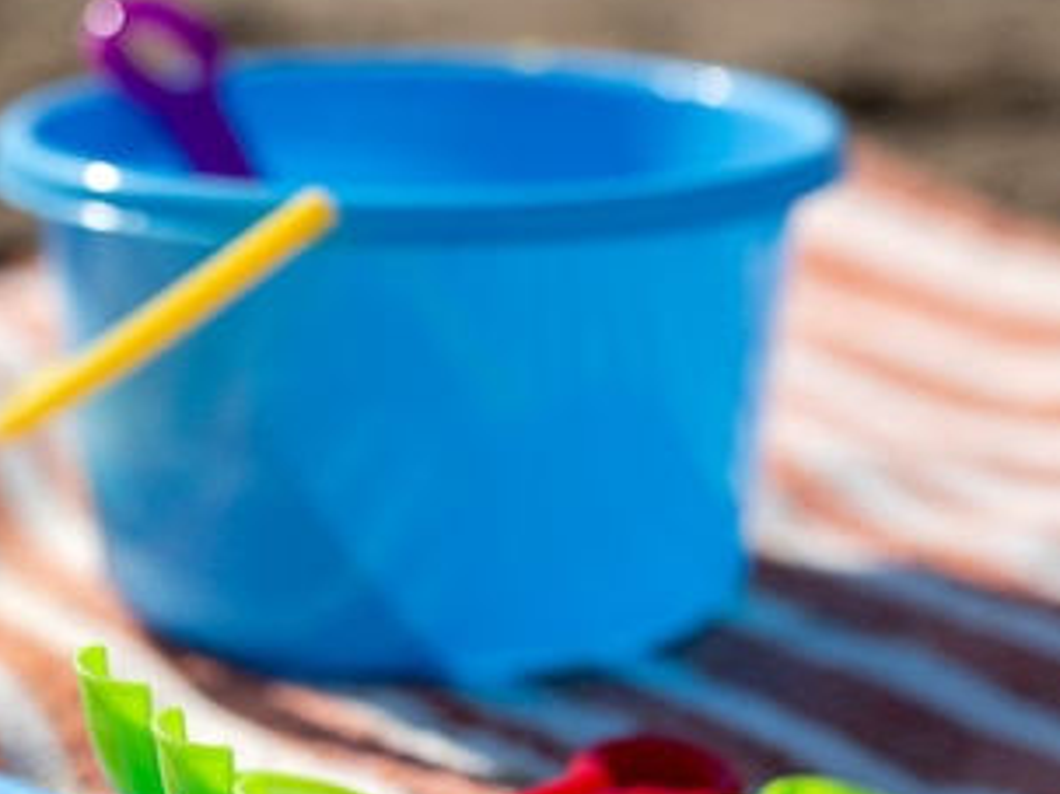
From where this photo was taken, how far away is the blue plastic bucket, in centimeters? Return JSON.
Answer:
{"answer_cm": 96}
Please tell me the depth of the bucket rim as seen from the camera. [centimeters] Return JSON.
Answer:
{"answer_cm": 93}
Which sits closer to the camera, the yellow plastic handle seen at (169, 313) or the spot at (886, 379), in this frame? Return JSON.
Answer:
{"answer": "yellow plastic handle seen at (169, 313)"}
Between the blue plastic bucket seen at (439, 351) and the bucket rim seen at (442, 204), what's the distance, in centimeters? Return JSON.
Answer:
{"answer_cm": 4}
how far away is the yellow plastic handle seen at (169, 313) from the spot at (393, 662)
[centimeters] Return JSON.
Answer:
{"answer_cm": 12}
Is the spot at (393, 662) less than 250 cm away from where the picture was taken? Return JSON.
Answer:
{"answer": true}
